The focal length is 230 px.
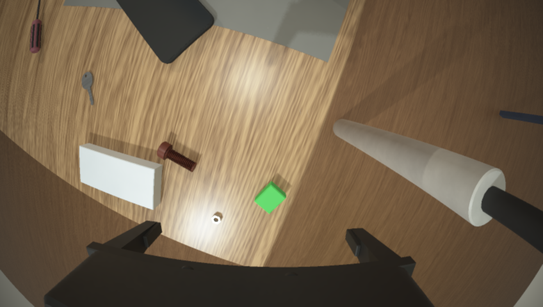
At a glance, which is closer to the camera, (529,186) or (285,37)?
(285,37)

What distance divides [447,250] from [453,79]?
117.2 cm

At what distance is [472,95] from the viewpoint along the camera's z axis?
0.992 metres

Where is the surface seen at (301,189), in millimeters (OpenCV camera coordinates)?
(153, 182, 1145)

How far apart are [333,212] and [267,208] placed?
3.354 ft

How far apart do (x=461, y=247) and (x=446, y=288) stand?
44.0 centimetres

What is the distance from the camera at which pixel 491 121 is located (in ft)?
3.333

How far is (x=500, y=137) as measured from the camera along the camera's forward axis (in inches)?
40.66

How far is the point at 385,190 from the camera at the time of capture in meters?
1.133

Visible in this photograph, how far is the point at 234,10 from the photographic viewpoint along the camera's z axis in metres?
0.205

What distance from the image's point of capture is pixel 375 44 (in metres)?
0.975

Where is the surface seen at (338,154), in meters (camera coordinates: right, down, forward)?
(0.328, 0.005, 1.100)

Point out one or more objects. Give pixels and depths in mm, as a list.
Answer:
- box (121, 175): 227 mm
- bolt (175, 157): 227 mm
- nut (216, 220): 254 mm
- block (270, 197): 232 mm
- phone (168, 24): 201 mm
- screwdriver (38, 38): 200 mm

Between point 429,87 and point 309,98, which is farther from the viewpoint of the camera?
point 429,87

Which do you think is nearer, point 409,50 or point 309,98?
point 309,98

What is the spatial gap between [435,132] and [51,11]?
60.29 inches

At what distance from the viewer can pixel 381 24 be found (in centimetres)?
94.8

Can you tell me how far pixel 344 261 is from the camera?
123.9 centimetres
